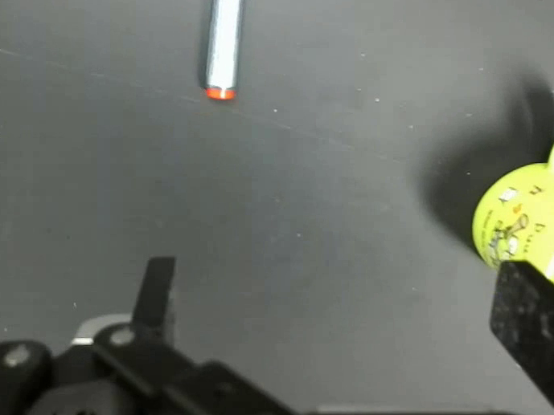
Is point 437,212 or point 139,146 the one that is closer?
point 139,146

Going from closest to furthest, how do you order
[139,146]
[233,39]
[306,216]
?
[233,39]
[139,146]
[306,216]

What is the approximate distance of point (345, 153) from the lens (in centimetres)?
40.0

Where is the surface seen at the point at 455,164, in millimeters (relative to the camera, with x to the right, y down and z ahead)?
(119, -29, 409)

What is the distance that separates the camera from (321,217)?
414mm

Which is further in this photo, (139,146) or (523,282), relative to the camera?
(139,146)

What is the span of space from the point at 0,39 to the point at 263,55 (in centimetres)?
16.4

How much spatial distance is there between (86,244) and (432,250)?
0.245m

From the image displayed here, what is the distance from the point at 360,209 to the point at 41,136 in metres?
0.221

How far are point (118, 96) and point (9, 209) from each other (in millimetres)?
112

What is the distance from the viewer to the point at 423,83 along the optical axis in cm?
38.8

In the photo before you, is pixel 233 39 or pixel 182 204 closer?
pixel 233 39

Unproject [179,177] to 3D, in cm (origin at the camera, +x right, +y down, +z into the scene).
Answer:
(-6.6, -2.0, 39.6)

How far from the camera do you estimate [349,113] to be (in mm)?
391

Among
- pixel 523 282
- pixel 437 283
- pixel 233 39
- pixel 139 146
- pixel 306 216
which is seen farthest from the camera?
pixel 437 283

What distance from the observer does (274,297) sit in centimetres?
43.3

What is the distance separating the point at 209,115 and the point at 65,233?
0.430 ft

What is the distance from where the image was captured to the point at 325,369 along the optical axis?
0.458 meters

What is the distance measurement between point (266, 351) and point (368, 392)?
90 mm

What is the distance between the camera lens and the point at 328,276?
43.1cm

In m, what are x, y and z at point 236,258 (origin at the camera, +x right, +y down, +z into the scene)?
(-0.029, 0.036, 0.420)

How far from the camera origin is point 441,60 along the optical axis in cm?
38.5

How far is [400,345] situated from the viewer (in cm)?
45.6
